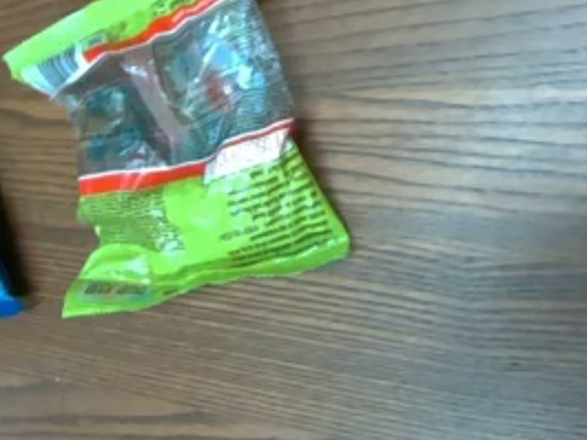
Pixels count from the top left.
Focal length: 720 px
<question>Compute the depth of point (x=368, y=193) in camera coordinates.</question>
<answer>334 millimeters</answer>
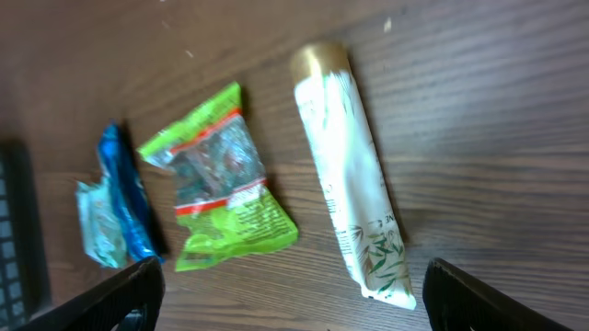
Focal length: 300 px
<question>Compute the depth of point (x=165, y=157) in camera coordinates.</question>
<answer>317 millimeters</answer>
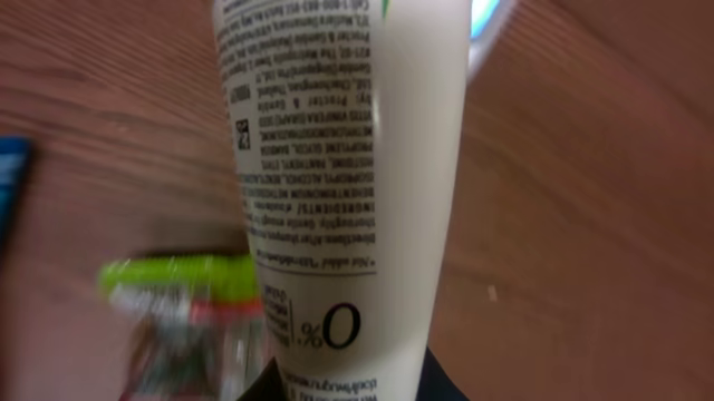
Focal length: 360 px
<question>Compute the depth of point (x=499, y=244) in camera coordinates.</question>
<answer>319 millimeters</answer>
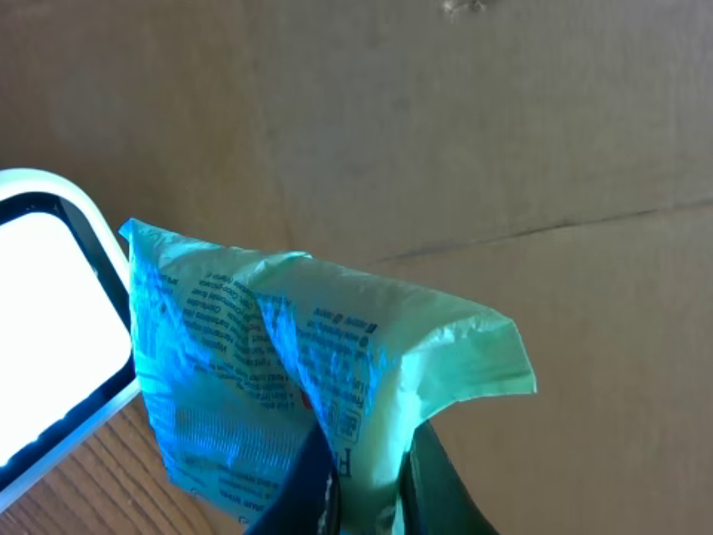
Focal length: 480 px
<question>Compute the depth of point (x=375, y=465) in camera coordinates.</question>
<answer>75 millimeters</answer>
